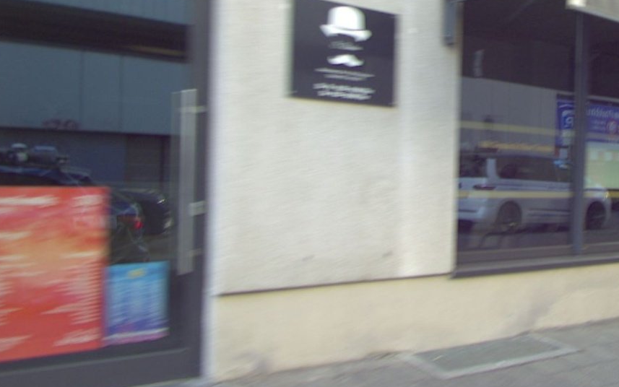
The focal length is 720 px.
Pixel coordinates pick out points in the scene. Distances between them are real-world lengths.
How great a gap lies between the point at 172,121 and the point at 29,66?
1197 cm

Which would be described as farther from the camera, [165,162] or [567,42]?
[567,42]

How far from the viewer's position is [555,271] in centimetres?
566

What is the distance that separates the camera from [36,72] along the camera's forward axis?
1517cm

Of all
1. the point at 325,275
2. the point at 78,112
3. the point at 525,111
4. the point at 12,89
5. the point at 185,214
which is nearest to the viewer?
the point at 78,112

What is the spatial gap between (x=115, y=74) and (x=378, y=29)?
1.65m

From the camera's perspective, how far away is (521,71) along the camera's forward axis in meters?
10.3

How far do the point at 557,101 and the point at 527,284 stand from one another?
5664 mm

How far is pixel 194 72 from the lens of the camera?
424 centimetres

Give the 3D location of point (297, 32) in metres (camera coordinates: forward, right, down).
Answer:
(4.42, -0.06, -0.93)

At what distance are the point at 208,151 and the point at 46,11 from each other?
716 centimetres

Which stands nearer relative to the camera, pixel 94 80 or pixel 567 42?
pixel 94 80

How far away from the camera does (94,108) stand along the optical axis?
4.04 metres

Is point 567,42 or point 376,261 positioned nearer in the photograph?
point 376,261

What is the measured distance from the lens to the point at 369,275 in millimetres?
4760

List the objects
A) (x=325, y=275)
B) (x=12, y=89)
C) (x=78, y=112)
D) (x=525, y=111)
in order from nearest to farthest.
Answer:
(x=78, y=112), (x=325, y=275), (x=525, y=111), (x=12, y=89)

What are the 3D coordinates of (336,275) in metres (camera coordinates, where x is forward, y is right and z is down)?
(4.64, 0.18, 0.50)

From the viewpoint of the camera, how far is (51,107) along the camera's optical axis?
920 cm

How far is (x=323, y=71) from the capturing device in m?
4.54

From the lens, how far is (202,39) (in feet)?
14.0

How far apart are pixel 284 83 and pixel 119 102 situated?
93cm

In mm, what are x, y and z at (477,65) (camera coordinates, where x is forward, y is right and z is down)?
(10152, 2425, -1792)

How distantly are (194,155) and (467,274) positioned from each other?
2.17 meters
